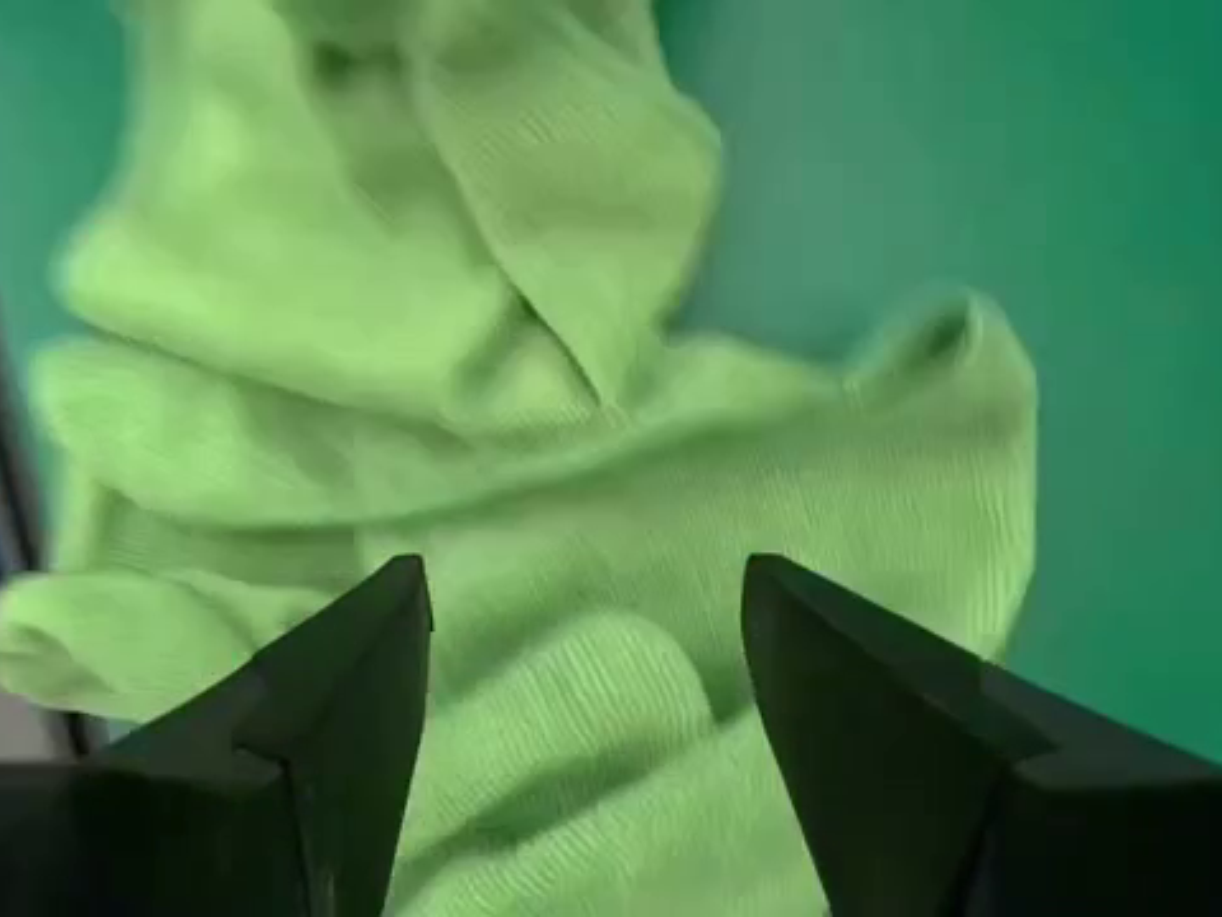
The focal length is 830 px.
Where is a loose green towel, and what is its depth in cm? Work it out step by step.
Location: (464, 436)
Endpoints: (67, 458), (1034, 458)
Size in pixels = 1034 - 67 = 967 px
Physical size: about 21.6 cm
Depth = focal length * physical size / size in pixels = 830 * 21.6 / 967 = 18.5 cm
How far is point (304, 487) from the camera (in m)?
0.190
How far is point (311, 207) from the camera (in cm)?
19.1
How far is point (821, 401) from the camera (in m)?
0.176
